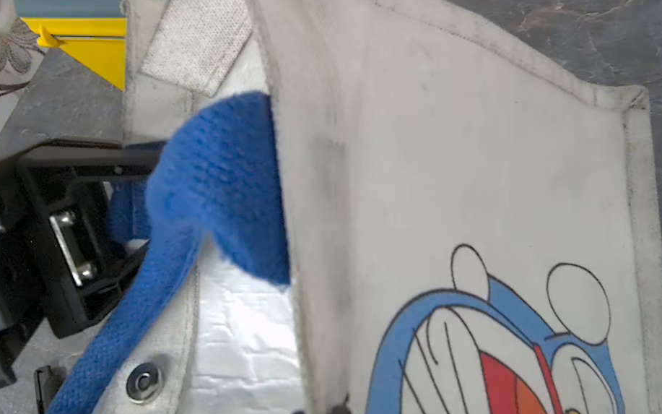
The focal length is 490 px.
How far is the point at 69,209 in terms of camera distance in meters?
0.182

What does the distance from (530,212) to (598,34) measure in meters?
0.212

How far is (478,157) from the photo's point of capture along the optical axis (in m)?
0.184

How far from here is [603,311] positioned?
0.769 ft

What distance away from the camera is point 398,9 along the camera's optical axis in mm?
156

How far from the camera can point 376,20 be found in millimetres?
147

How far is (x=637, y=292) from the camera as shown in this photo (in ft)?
0.916

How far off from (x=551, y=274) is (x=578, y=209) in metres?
0.050

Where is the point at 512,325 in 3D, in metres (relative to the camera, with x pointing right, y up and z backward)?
(0.060, -0.036, -0.169)

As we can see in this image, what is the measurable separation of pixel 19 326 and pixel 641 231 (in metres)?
0.310

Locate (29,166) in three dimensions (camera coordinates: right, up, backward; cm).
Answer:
(-11.0, 1.4, -17.2)

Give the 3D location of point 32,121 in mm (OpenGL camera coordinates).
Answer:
(-394, 107, -619)

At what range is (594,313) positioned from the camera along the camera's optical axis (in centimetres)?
22.5

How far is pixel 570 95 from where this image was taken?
26.7 cm

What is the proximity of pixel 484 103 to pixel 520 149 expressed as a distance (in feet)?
0.091

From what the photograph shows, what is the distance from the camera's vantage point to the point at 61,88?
61.7 centimetres

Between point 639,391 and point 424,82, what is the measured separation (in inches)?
7.84

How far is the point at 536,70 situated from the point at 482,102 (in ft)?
0.208
